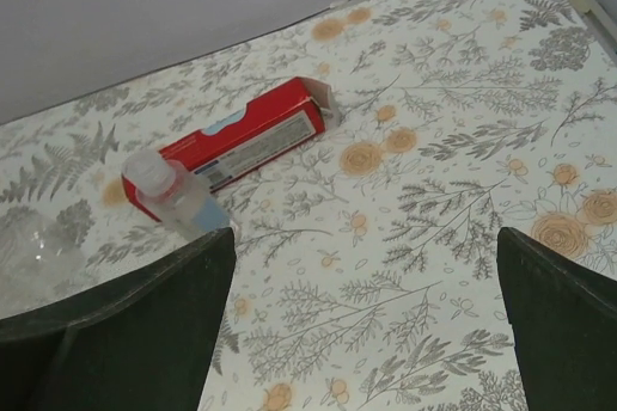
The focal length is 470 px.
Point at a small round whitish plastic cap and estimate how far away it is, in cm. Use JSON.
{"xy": [146, 169], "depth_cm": 32.9}
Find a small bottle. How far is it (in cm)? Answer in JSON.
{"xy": [170, 191], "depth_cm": 33.9}
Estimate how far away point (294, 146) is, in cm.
45.3
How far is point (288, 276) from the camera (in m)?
0.381
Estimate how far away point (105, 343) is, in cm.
7.7
